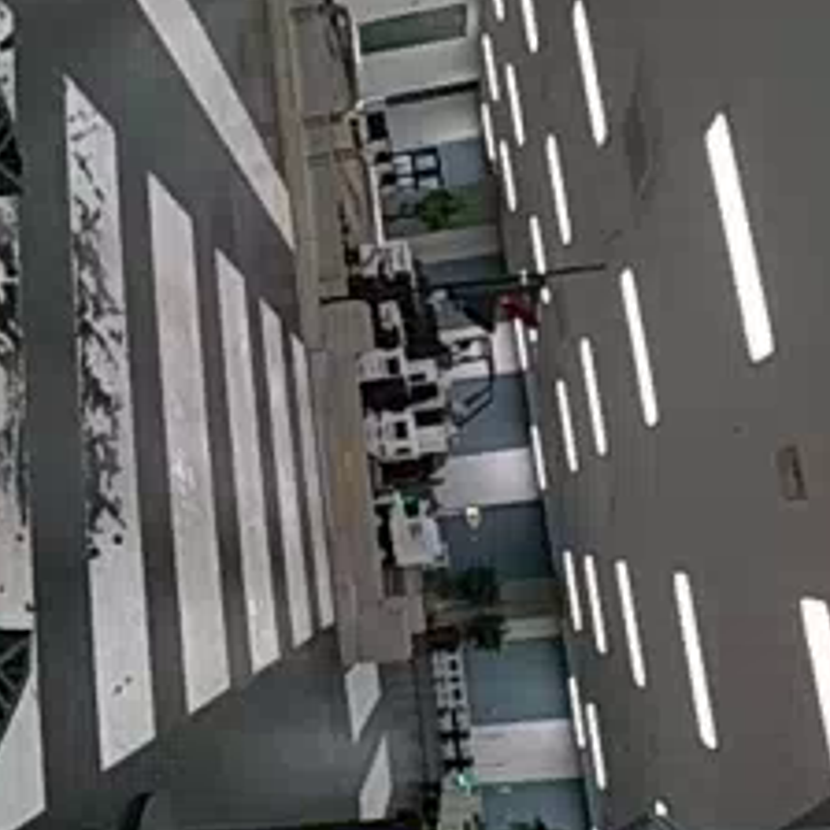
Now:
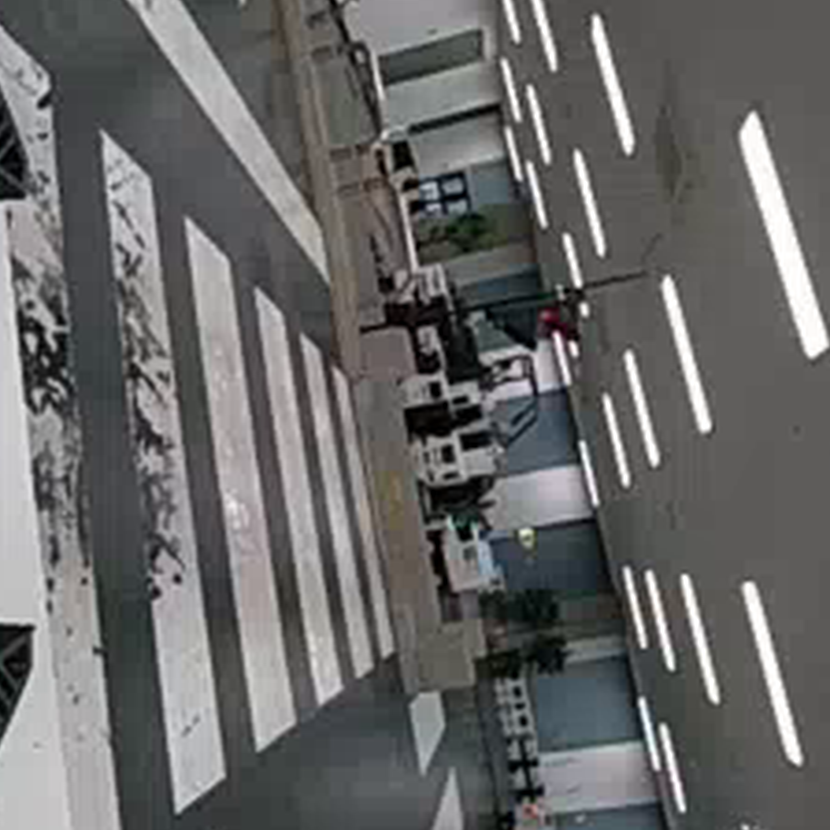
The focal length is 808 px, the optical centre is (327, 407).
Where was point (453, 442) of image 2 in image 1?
[407, 419]
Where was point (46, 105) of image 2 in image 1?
[8, 46]
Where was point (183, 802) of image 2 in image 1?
[110, 760]
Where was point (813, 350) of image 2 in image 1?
[757, 353]
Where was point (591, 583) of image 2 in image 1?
[533, 565]
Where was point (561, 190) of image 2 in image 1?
[532, 174]
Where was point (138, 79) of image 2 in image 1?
[108, 24]
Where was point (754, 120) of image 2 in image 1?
[721, 122]
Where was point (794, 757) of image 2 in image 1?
[709, 741]
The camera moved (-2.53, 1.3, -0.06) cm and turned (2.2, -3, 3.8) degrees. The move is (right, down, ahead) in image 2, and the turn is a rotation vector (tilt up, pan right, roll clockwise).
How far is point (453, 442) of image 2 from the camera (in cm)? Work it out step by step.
In image 1: (407, 419)
Lens distortion: small
With the camera's turn undone = (407, 419) rotated by (-2.2, 3, -3.8) degrees = (452, 443)
Shift in x = 452 - 453 = -1 px, too small to triangulate
Depth by eye: about 925.1 cm
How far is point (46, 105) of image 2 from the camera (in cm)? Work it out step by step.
In image 1: (8, 46)
Lens distortion: small
With the camera's turn undone = (8, 46) rotated by (-2.2, 3, -3.8) degrees = (39, 109)
Shift in x = 39 - 46 = -7 px, too small to triangulate
Depth by eye: about 244.6 cm
